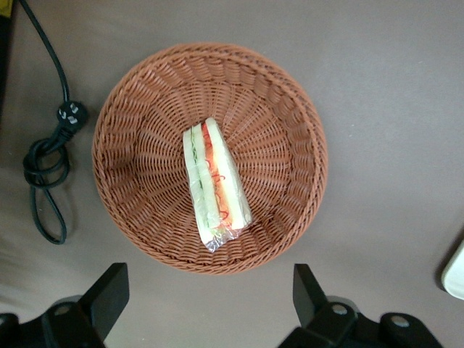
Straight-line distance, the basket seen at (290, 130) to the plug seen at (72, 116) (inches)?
About 11.0 inches
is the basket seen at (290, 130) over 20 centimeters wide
Yes
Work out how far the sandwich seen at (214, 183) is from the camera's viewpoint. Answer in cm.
About 31.0 centimeters
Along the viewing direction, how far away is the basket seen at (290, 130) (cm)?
About 36.1 centimeters
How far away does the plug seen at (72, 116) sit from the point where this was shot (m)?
About 0.359 meters
